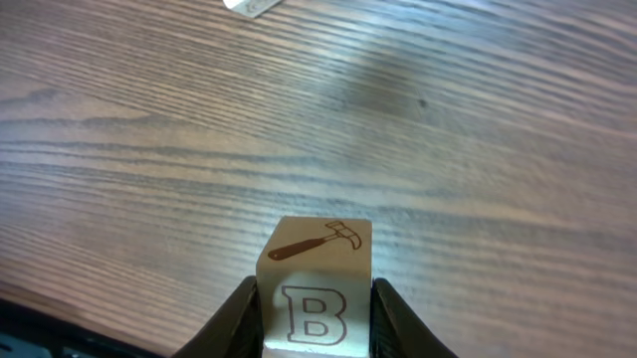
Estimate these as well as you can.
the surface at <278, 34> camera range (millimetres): 171
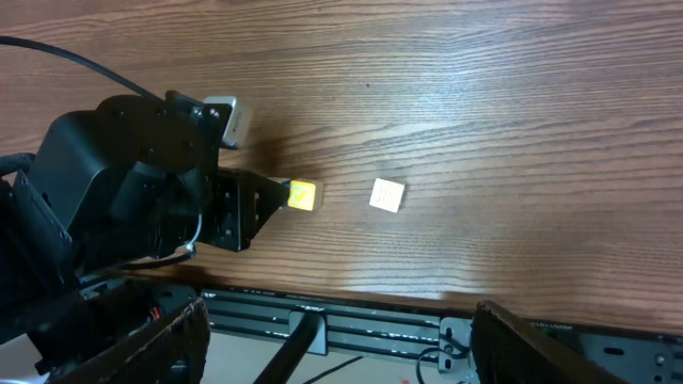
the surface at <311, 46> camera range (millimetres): 394
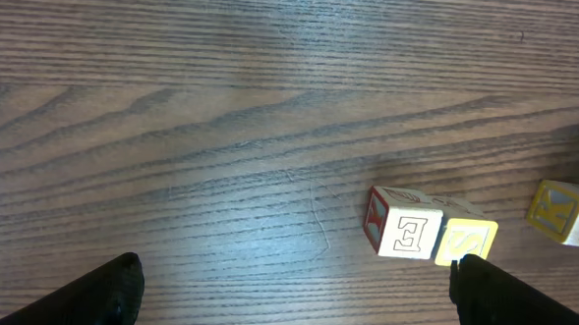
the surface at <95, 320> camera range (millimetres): 76
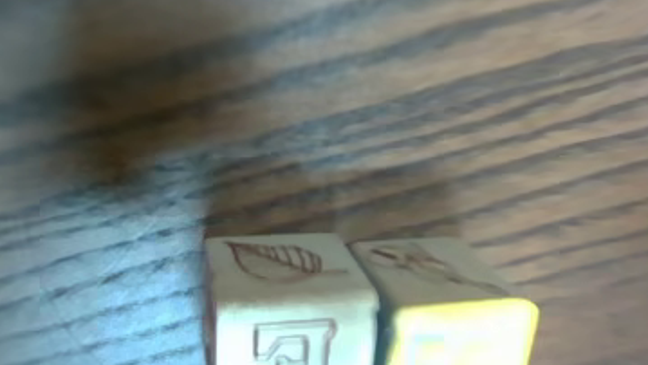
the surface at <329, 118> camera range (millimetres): 127
